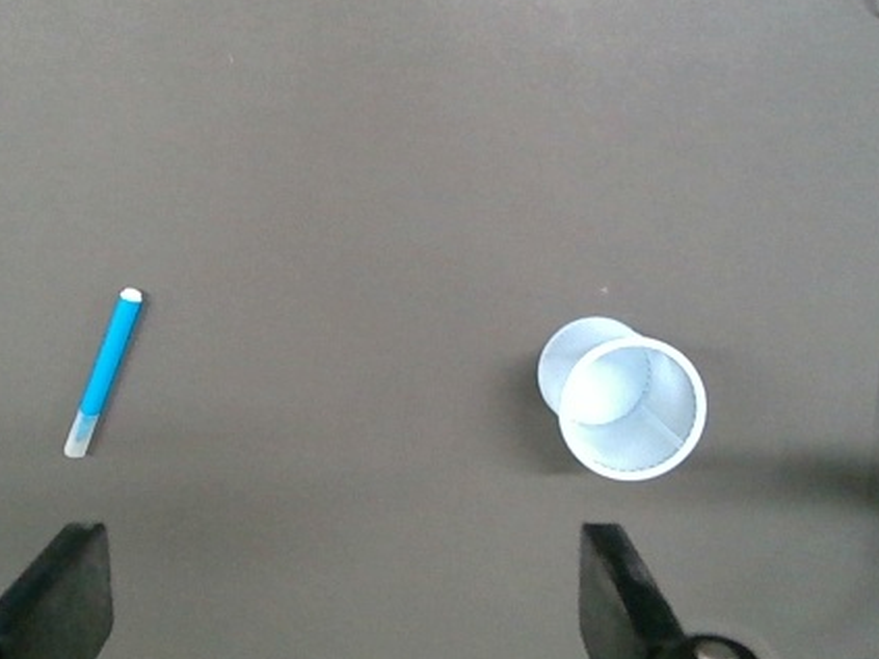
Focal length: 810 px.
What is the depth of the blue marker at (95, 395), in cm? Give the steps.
Real size ≈ 13.5 cm
Edges: (73, 456), (134, 290)
Apparent size = √((134 - 73)² + (456 - 290)²) = 177 px
Distance = focal length × real size / apparent size = 810 × 13.5 / 177 = 61.8 cm
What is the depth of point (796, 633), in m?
0.61
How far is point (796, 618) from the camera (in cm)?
60.8
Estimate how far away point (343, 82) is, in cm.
55.7
